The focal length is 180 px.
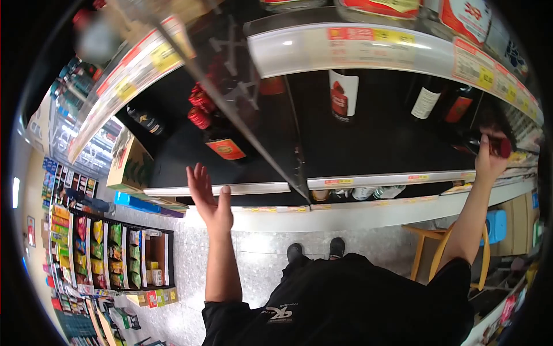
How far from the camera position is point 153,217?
1.807 meters

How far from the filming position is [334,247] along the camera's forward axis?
1289 mm

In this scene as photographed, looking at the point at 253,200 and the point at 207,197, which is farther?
the point at 253,200

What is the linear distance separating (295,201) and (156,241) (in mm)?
1869

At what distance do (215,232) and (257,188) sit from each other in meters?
0.145

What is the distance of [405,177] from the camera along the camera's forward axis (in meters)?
0.336

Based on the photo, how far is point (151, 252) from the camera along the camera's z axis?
1533 mm

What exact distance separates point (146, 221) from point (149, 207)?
1.638 meters

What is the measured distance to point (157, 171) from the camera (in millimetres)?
524

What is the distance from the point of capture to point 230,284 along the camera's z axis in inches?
12.96

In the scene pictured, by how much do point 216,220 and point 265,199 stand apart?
0.344m

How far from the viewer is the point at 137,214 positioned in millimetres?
1971

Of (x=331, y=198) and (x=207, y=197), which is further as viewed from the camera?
(x=331, y=198)

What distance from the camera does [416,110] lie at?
313mm

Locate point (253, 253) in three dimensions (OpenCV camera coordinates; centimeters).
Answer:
(-26.1, 64.0, 145.2)

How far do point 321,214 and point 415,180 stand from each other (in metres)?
0.395

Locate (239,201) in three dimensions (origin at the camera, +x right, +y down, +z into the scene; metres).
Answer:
(-0.169, 0.079, 0.674)

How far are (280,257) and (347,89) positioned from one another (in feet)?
4.564

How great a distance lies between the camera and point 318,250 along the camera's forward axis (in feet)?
4.419

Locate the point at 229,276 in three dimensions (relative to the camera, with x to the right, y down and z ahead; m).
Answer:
(-0.117, 0.209, 0.333)
